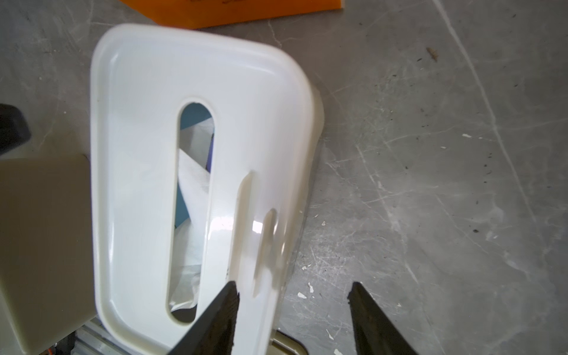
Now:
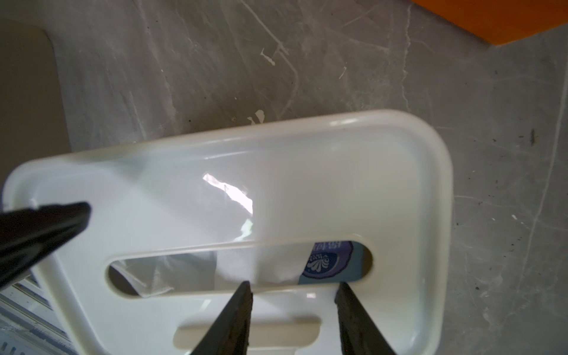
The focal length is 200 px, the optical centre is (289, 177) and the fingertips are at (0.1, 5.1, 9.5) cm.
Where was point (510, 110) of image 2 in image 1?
[393, 43]
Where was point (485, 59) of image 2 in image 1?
[345, 20]
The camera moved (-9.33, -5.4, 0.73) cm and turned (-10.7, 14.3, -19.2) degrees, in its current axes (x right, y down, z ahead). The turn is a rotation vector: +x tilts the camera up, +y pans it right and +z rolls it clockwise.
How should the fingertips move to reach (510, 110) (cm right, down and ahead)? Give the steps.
Match in image 1: (393, 43)
Lens distortion: small
With the camera's turn undone = (393, 43) rotated by (10.7, -14.3, 19.2) degrees = (388, 40)
Disparity in x = 388 − 510 = -122 px
Pixels from centre = 388 − 289 = 99 px
Depth = (focal length × move right − pixels from centre × move ahead) / disparity = (200 × (-9.33) − 99 × 0.73) / (-122) = (-1866 − 72.27) / (-122) = -1938.27 / (-122) = 15.9 cm
Right of the camera ≈ 17.7 cm
Down from the camera ≈ -5.1 cm
Offset = (right, down, depth) − fingertips = (17.7, -5.1, 15.9) − (0.1, 5.1, 9.5) = (17.6, -10.2, 6.4) cm
Between the fingers? no
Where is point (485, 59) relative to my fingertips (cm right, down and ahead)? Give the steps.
Match in image 1: (345, 20)
Lens distortion: small
With the camera's turn undone = (345, 20) rotated by (10.7, -14.3, 19.2) degrees = (358, -11)
Disparity in x = 358 − 485 = -127 px
Pixels from centre = 358 − 289 = 69 px
Depth = (focal length × move right − pixels from centre × move ahead) / disparity = (200 × (-9.33) − 69 × 0.73) / (-127) = (-1866 − 50.37) / (-127) = -1916.37 / (-127) = 15.1 cm
Right of the camera ≈ 14.8 cm
Down from the camera ≈ -8.4 cm
Offset = (right, down, depth) − fingertips = (14.8, -8.4, 15.1) − (0.1, 5.1, 9.5) = (14.7, -13.5, 5.6) cm
Between the fingers? no
